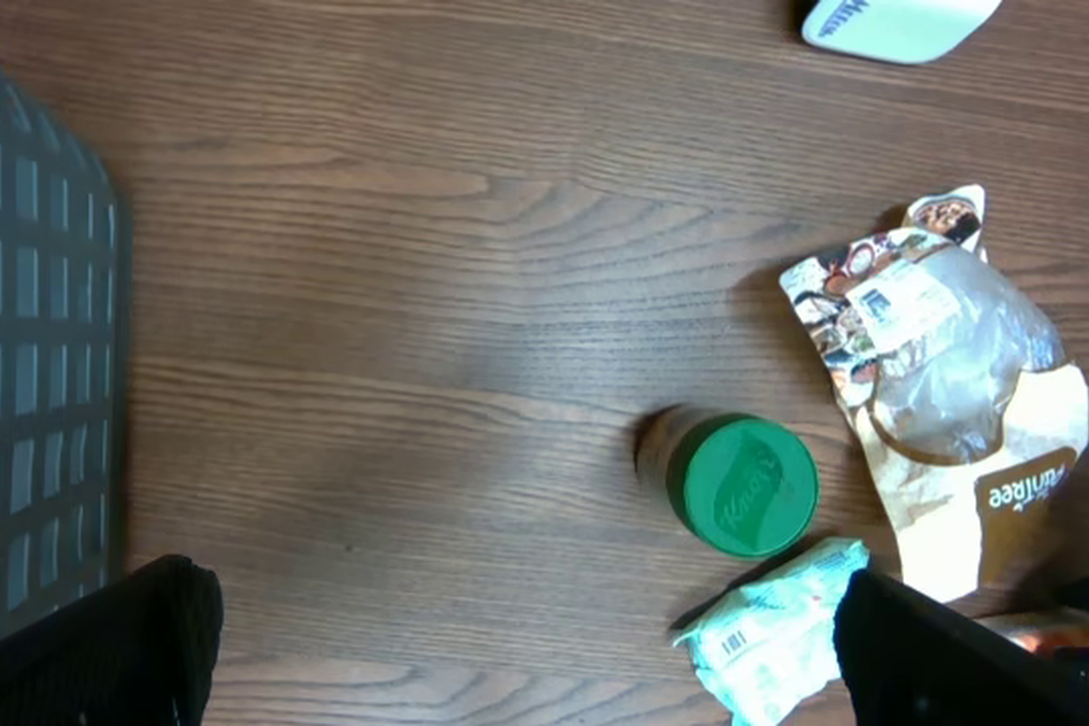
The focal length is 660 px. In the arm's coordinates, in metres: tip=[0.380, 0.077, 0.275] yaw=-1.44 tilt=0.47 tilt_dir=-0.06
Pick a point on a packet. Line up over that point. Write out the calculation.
Packet: pixel (960, 394)
Going straight down, the gripper lands at: (474, 424)
Gap right in the picture ≈ 0.267 m
Gap up in the picture ≈ 0.021 m
Picture right, in the arm's axes = (cos(yaw), sin(yaw)) = (cos(-1.44), sin(-1.44)) = (0.130, -0.991)
Picture up, in the arm's axes = (-sin(yaw), cos(yaw)) = (0.991, 0.130)
Move = gap right · picture right + gap up · picture up = 0.267 · (0.130, -0.991) + 0.021 · (0.991, 0.130) = (0.056, -0.262) m
Target = tip + move = (0.380, 0.077) + (0.056, -0.262) = (0.436, -0.185) m
Length of the move = √(0.056² + (-0.262)²) = 0.268 m
Already lined up (within 0.02 m)? 0.268 ≥ 0.02, so no
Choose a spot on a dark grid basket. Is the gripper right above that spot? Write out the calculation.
Dark grid basket: pixel (3, 230)
Going straight down, the gripper lands at: (474, 424)
Gap right in the picture ≈ -0.165 m
Gap up in the picture ≈ 0.078 m
Picture right, in the arm's axes = (cos(yaw), sin(yaw)) = (cos(-1.44), sin(-1.44)) = (0.130, -0.991)
Picture up, in the arm's axes = (-sin(yaw), cos(yaw)) = (0.991, 0.130)
Move = gap right · picture right + gap up · picture up = -0.165 · (0.130, -0.991) + 0.078 · (0.991, 0.130) = (0.056, 0.174) m
Target = tip + move = (0.380, 0.077) + (0.056, 0.174) = (0.436, 0.251) m
Length of the move = √(0.056² + 0.174²) = 0.183 m
Lined up (within 0.02 m)? 0.183 ≥ 0.02, so no
